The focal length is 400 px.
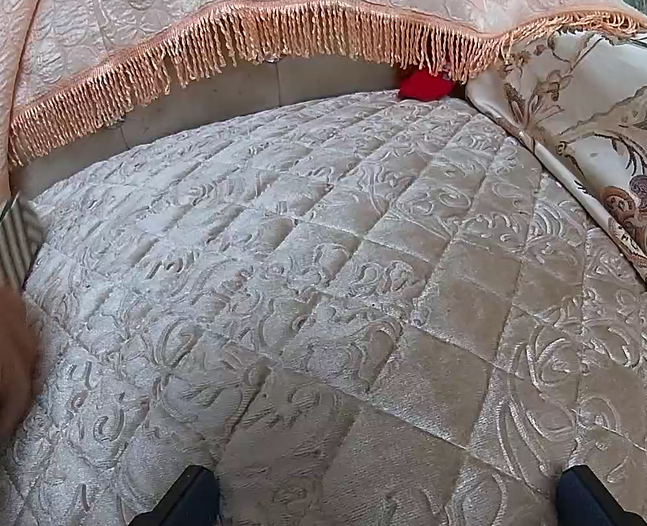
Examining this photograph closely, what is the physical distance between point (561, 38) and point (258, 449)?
0.355m

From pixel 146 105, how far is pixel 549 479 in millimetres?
368

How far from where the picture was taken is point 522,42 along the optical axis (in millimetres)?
288

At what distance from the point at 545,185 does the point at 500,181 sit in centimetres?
3.3

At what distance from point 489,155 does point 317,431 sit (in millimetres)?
210

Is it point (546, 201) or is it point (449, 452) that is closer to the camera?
point (449, 452)

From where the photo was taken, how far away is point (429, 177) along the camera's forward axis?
0.213 m

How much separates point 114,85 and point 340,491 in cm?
33.7

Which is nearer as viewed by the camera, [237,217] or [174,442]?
[174,442]

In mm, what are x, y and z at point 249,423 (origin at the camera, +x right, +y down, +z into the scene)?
(-24, 48, 115)

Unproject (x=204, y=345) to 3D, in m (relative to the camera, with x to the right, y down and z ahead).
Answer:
(-0.044, 0.029, 0.142)

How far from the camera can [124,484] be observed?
4.14 inches

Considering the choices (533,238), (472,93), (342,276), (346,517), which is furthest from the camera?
(472,93)

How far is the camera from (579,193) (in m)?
0.206

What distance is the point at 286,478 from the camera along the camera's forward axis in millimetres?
99

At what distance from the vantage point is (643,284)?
15.8cm

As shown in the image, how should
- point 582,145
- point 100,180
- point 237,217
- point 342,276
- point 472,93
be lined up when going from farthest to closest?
1. point 472,93
2. point 100,180
3. point 582,145
4. point 237,217
5. point 342,276

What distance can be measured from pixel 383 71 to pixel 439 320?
1.002 feet

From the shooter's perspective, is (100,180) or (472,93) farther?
(472,93)

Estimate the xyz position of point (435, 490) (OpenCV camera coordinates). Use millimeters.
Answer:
(29, 60, 90)

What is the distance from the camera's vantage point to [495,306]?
141mm

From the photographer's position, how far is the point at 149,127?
1.074 feet

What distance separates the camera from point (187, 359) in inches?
5.45
